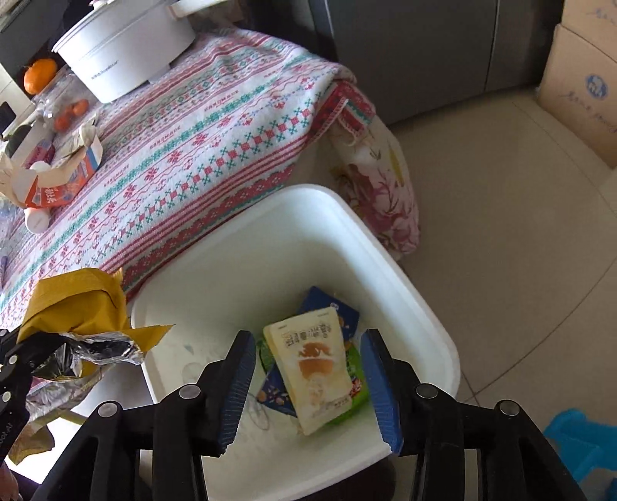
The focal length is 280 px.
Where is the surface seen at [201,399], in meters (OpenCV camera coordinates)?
(-0.026, 0.034, 0.061)

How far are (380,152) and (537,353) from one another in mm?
434

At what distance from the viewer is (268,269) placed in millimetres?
321

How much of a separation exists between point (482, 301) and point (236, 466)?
441 mm

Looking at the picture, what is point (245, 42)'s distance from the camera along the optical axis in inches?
13.33

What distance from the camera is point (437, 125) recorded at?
0.59 m

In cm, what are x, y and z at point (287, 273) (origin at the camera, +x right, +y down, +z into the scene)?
(-2.7, 1.6, 34.5)

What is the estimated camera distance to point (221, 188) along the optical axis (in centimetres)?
21.4

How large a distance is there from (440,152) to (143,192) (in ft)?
1.91

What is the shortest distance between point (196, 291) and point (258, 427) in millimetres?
182

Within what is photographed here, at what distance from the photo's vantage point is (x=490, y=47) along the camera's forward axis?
42.9 cm

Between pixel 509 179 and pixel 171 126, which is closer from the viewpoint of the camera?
pixel 171 126

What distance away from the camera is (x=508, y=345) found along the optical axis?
38.6cm

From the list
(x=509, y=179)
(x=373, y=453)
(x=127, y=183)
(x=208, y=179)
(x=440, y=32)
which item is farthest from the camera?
(x=509, y=179)

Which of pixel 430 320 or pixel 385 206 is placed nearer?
pixel 430 320

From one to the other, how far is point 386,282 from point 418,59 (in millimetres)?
479

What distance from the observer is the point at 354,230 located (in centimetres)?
22.9

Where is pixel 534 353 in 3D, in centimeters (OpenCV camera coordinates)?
(39.1, 16.3, 36.7)

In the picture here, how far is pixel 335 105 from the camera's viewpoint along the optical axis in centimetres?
22.2

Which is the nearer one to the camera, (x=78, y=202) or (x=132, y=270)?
(x=132, y=270)

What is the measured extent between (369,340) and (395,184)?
27.6 centimetres

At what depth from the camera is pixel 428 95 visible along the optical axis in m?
0.52

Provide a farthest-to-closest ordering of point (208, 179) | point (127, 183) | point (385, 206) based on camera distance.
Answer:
point (385, 206) → point (127, 183) → point (208, 179)
